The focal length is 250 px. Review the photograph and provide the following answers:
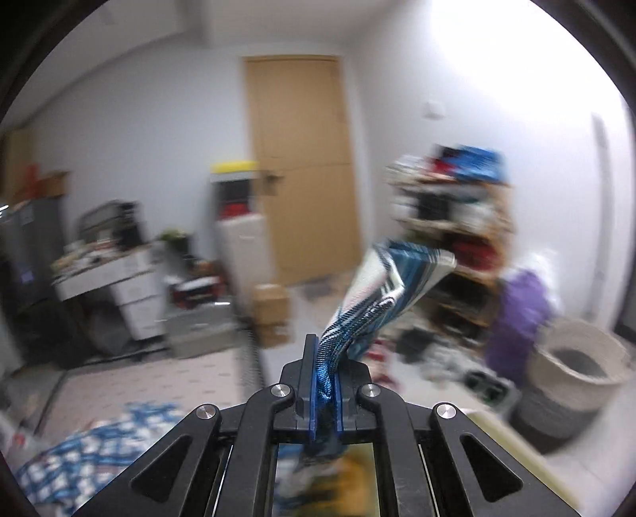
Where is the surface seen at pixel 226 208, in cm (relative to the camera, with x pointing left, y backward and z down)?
(60.0, -135.7, -39.2)

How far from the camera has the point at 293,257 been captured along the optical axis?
1956 millimetres

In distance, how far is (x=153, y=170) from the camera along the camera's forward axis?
137.2 centimetres

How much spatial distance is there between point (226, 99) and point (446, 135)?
154.3cm

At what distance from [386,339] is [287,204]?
48.32 inches

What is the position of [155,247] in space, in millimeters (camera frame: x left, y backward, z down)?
(1167, -1375, -185)

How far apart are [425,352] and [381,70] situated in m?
1.798

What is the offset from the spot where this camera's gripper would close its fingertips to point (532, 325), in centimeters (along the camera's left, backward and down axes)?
(-72.4, -49.0, 14.2)

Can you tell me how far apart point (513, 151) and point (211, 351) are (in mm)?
1818

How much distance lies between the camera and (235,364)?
48.40 inches

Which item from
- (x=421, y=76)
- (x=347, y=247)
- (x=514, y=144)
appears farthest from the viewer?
(x=347, y=247)

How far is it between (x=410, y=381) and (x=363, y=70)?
83.55 inches

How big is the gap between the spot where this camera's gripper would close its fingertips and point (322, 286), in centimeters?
184.4

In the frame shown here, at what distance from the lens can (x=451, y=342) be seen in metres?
1.033

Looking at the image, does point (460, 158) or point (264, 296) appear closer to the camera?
point (460, 158)

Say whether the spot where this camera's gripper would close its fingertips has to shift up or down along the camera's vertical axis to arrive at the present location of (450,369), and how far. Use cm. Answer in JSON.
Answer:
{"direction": "down", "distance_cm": 36.8}

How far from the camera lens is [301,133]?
166.8cm

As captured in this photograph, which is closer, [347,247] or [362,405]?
[362,405]

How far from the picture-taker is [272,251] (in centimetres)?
188.5

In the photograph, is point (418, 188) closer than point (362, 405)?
No

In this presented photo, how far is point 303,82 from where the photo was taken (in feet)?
4.987

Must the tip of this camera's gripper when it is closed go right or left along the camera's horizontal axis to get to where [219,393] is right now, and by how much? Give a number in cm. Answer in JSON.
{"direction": "left", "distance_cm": 53.2}

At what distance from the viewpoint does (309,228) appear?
1926 millimetres

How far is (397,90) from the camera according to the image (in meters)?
1.204

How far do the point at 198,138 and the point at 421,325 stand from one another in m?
1.927

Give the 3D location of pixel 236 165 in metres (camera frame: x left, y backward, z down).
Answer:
(0.527, -1.280, -0.639)

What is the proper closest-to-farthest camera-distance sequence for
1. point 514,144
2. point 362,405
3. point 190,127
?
1. point 362,405
2. point 514,144
3. point 190,127
